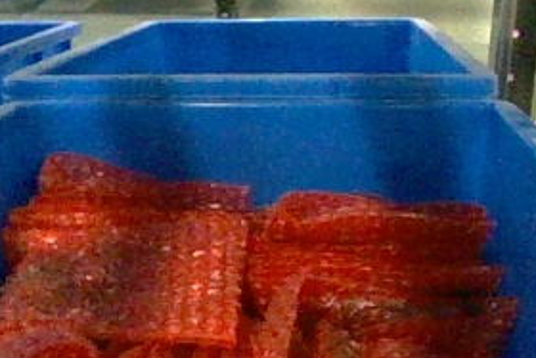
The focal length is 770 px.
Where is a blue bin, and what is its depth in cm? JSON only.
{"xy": [215, 60], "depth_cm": 96.1}
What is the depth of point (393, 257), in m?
0.45
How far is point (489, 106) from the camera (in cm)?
52.8
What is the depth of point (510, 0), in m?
0.77
